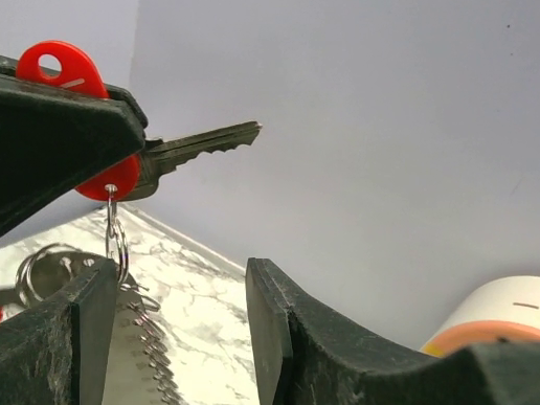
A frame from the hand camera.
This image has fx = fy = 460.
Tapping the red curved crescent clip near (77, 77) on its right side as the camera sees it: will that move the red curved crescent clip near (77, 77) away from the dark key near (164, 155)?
yes
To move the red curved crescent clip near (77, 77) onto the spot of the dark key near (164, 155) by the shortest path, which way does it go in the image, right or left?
right
